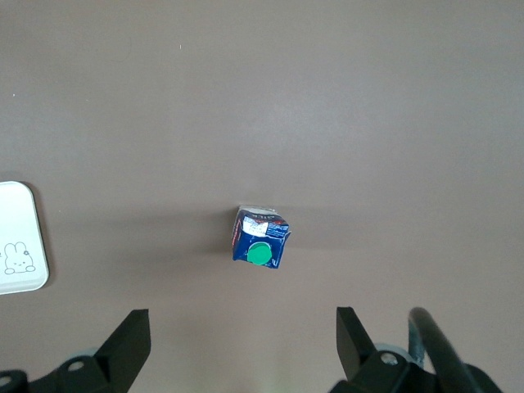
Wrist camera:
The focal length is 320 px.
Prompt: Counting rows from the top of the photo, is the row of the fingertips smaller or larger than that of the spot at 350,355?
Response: smaller

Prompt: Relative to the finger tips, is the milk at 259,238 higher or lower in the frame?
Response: higher

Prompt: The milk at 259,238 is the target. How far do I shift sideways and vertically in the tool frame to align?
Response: 0.01m right; 0.03m down

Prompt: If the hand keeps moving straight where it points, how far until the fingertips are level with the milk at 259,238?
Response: 0.27m

